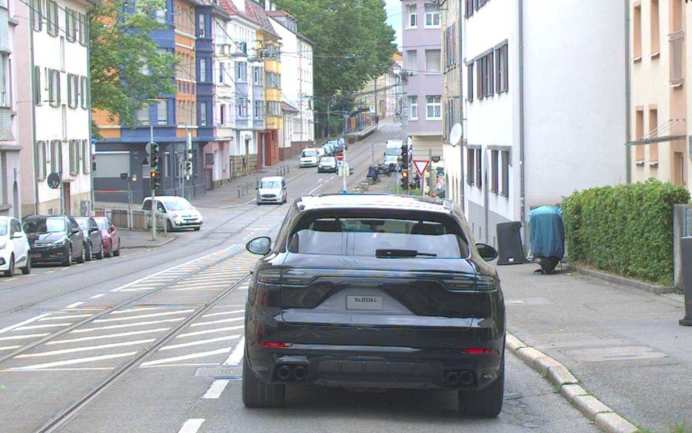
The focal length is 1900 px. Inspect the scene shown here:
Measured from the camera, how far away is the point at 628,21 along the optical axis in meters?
49.9

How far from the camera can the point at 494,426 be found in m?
13.8

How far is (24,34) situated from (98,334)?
43.1 m

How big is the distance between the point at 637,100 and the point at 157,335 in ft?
98.1

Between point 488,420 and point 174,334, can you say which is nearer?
point 488,420

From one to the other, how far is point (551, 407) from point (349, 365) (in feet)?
7.63

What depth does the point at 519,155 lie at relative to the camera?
5415cm

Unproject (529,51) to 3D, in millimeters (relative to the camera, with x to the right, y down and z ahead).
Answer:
(4835, -4319, 49955)

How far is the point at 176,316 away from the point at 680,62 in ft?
71.3

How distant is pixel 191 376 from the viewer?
54.5ft

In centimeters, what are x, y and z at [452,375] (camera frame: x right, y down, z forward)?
(74, 110, 1325)

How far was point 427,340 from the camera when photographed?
43.4 ft

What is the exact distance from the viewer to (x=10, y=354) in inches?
775

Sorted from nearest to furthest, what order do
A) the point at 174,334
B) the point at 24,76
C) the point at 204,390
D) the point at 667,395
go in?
the point at 667,395
the point at 204,390
the point at 174,334
the point at 24,76

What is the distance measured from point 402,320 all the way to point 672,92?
108 feet

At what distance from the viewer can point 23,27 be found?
211 ft

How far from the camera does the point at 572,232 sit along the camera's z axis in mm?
37996

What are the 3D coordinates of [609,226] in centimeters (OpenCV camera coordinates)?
(512, 18, 3668)

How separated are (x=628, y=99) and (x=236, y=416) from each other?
1473 inches

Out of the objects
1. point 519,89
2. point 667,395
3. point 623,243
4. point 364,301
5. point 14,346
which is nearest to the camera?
point 364,301

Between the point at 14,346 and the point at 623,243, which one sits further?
the point at 623,243

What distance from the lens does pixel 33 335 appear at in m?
22.6

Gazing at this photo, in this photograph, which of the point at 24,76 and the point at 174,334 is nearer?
the point at 174,334
